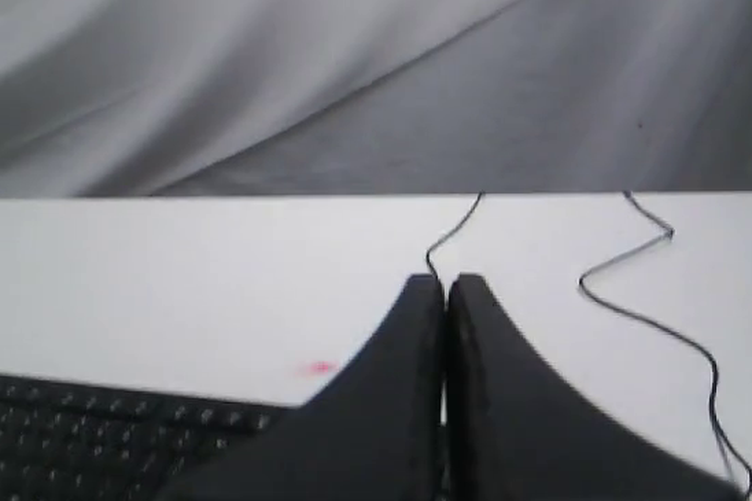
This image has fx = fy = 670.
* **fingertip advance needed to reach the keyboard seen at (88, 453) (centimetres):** 21.7
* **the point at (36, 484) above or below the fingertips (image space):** below
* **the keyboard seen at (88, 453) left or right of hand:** left
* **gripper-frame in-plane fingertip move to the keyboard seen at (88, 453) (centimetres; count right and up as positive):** (-20.2, -22.1)
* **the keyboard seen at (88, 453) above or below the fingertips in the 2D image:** below
